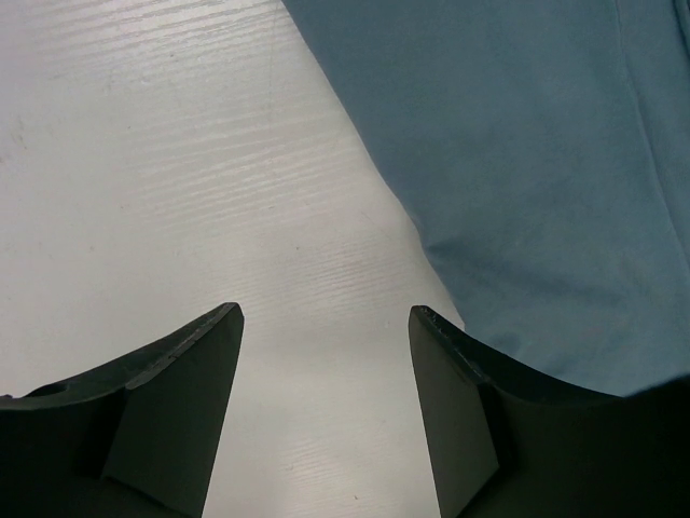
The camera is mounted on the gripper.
> Please say distance from gripper finger tip until the cloth seen at (523, 126). A rough figure will do.
14 centimeters
